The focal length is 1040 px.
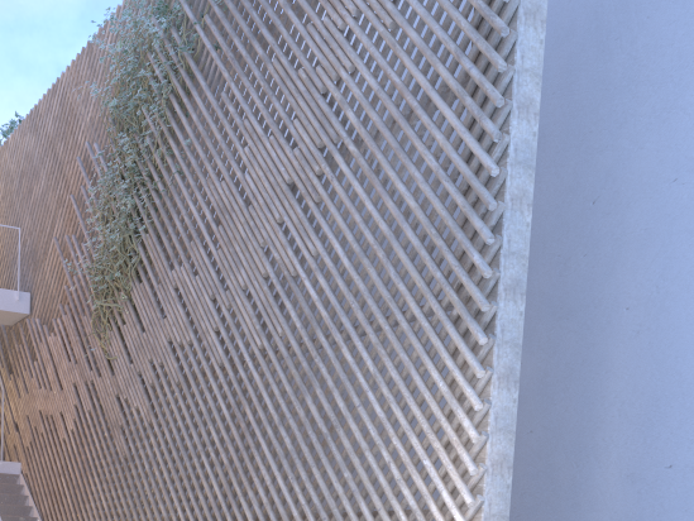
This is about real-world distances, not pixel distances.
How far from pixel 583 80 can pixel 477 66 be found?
4.10 ft

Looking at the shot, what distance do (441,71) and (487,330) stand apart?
38.3 inches

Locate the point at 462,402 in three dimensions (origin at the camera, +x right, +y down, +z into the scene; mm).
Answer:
(430, 499, 3985)

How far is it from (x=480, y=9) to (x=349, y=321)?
1175 millimetres

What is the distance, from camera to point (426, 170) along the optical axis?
174 inches

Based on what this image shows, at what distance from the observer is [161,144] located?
6.57m

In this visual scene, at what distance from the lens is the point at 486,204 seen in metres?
3.98

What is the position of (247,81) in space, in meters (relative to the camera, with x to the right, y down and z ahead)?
(-0.49, -0.80, 5.76)

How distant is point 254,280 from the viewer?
5.36m

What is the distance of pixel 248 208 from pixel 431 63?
1.45 m

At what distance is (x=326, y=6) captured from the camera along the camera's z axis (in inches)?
204

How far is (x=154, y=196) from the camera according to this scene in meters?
6.59

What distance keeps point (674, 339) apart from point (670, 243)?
391 mm

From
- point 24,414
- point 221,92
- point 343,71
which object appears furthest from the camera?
point 24,414

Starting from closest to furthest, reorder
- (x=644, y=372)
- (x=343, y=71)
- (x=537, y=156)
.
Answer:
(x=644, y=372), (x=343, y=71), (x=537, y=156)

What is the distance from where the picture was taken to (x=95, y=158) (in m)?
7.61

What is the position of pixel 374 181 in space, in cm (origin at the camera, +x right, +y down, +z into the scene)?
(11, -28, 461)

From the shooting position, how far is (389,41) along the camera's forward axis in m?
4.71

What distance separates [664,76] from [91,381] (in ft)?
13.1

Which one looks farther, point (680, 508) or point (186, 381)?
point (186, 381)

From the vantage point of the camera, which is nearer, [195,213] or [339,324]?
[339,324]

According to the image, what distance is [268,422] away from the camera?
16.5ft
